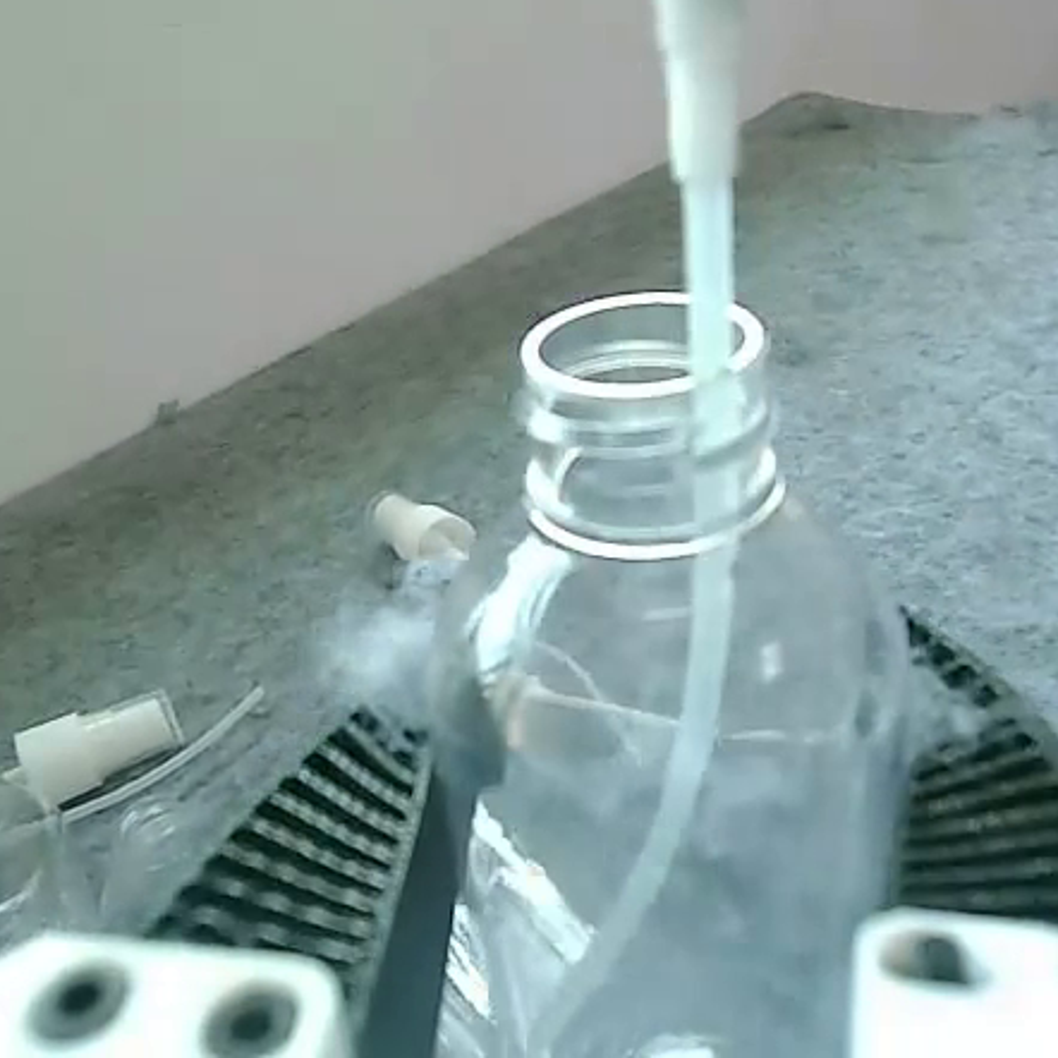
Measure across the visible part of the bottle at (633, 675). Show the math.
Real size ≈ 4.7 cm
Endpoints: (434, 675), (906, 675)
Size in the image = 906 − 434 = 472 px
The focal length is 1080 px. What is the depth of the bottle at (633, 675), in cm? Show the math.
Depth = focal length × real size / size in the image = 1080 × 4.7 / 472 = 10.8 cm
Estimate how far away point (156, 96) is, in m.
0.455
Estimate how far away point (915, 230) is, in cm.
51.6
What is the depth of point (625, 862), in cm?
10.5
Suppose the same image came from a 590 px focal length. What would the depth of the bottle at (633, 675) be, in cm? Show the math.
Depth = focal length × real size / size in the image = 590 × 4.7 / 472 = 5.9 cm
